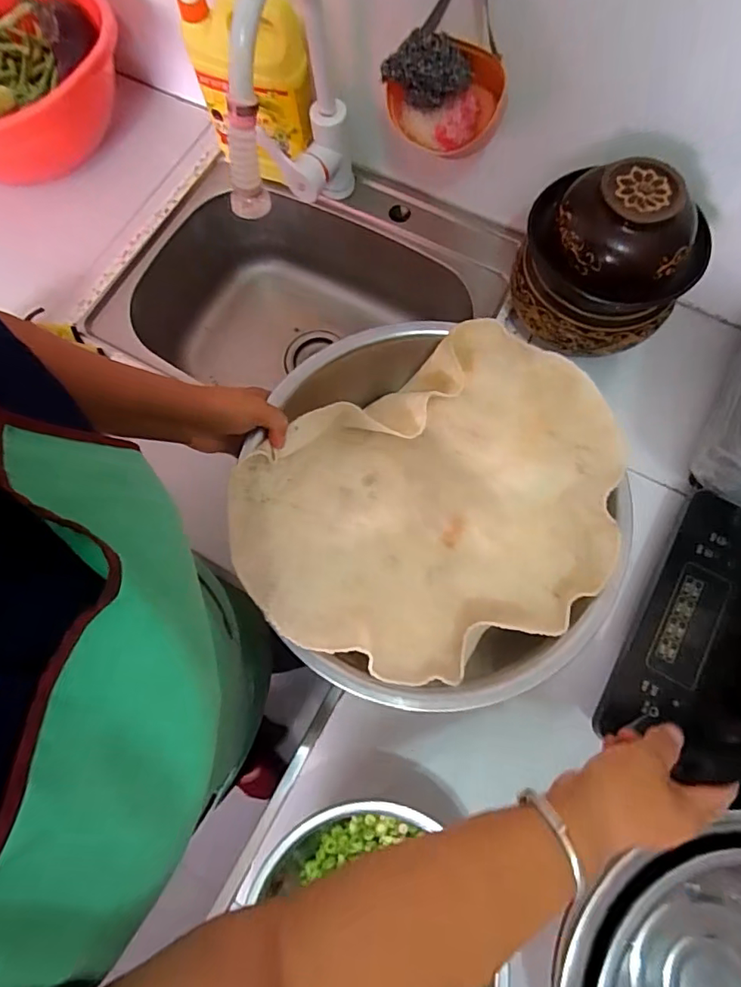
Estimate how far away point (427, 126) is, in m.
0.50
